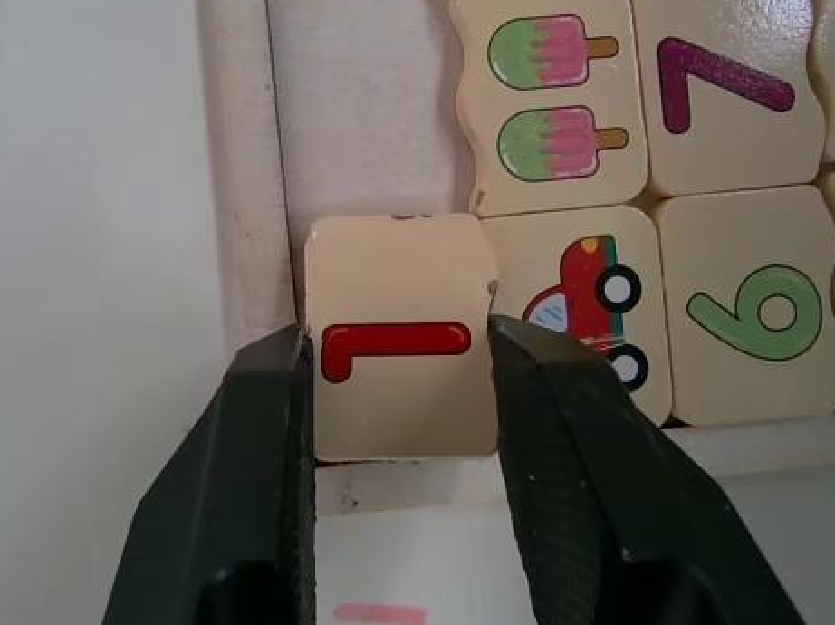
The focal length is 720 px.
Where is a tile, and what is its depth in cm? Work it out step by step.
Position in the image: (750, 256)
Edges: (742, 193), (763, 420)
Span in the image = √((763 - 742)² + (420 - 193)²) = 228 px
Actual span ≈ 3.6 cm
Depth = focal length × actual span / span in the image = 720 × 3.6 / 228 = 11.4 cm
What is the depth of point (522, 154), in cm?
11.0
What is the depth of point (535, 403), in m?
0.08
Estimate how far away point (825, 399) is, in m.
0.11
